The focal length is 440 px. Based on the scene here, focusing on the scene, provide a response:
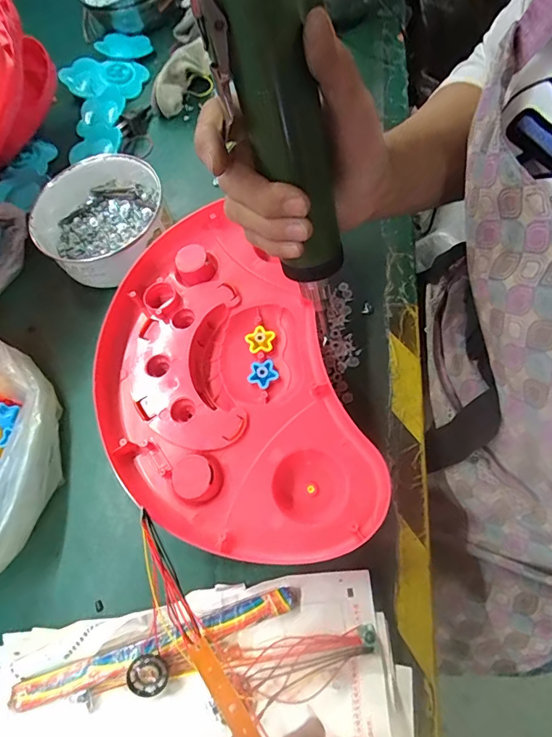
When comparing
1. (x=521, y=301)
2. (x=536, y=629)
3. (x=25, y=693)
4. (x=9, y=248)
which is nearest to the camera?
(x=521, y=301)

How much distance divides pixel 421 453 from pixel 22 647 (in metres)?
0.341

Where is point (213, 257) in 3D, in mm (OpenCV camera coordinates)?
(-62, -110, 433)

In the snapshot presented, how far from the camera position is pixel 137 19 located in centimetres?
59.3

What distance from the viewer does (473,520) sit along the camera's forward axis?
14.55 inches

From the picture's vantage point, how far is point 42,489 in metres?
0.372

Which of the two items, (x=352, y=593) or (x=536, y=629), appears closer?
(x=352, y=593)

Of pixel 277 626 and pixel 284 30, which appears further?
pixel 277 626

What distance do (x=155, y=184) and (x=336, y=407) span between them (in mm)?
332

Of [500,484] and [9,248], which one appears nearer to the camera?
[500,484]

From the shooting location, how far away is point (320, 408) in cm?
35.3

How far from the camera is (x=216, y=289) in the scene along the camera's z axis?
415mm

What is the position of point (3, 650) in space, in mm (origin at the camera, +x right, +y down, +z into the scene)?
(-202, 209, 324)

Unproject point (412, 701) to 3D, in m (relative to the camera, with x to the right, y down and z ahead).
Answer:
(0.089, 0.216, 0.284)

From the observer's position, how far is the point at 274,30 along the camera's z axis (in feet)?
0.639

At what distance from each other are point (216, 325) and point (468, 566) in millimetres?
311

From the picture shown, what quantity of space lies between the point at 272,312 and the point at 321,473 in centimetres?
15.2

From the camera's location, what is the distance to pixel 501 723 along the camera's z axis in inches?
32.93

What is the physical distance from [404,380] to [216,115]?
0.259 meters

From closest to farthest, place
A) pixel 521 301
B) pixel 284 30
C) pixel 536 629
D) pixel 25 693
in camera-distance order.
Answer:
pixel 284 30 → pixel 521 301 → pixel 25 693 → pixel 536 629

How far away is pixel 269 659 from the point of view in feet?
0.987

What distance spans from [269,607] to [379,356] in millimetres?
225

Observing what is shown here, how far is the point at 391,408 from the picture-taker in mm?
380
